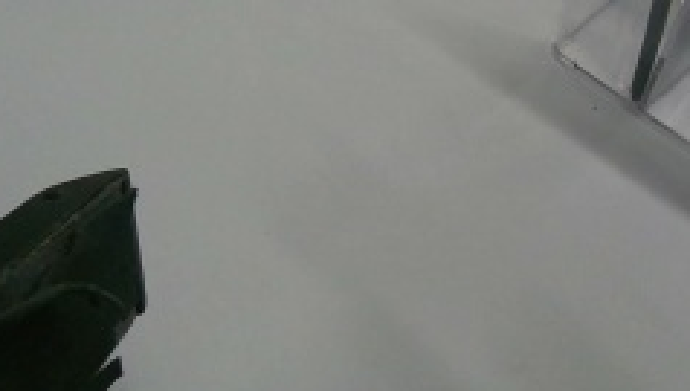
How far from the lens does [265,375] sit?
194 millimetres

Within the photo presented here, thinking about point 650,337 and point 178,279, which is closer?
point 650,337

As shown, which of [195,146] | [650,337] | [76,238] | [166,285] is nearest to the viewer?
[76,238]

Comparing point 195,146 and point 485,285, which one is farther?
point 195,146

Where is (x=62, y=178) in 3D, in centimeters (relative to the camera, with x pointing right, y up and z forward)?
(-10.3, 0.7, 23.8)

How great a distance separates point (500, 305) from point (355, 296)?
0.149ft

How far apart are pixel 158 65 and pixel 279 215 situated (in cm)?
9.0

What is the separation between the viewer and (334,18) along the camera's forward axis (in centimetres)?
26.1

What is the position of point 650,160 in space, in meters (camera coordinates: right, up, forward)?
(0.106, 0.012, 0.212)

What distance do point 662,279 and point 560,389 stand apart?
49 millimetres

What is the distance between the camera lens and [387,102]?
0.778 ft

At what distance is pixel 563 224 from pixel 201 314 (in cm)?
12.1

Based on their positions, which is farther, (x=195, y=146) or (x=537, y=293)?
(x=195, y=146)

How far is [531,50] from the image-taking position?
241 mm

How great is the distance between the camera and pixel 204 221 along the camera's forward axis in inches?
8.73

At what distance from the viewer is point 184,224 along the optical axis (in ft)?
0.730

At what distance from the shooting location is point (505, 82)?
9.25 inches

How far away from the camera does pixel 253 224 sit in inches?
8.62

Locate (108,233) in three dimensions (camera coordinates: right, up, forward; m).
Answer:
(-0.030, -0.005, 0.083)

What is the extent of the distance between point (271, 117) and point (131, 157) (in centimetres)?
5.3

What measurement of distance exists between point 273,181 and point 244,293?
0.042 metres

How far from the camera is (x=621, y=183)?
0.209 m

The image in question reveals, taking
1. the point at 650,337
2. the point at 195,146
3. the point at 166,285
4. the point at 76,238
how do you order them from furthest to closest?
the point at 195,146 > the point at 166,285 > the point at 650,337 > the point at 76,238
